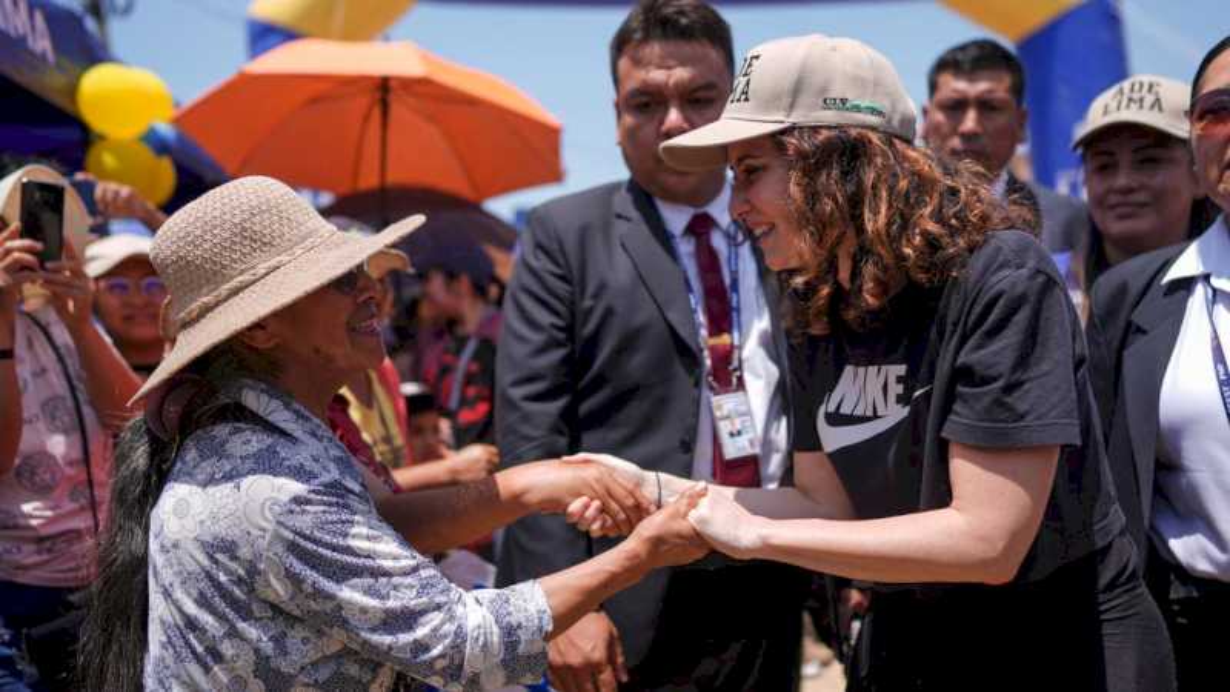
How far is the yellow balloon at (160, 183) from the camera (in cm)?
661.3
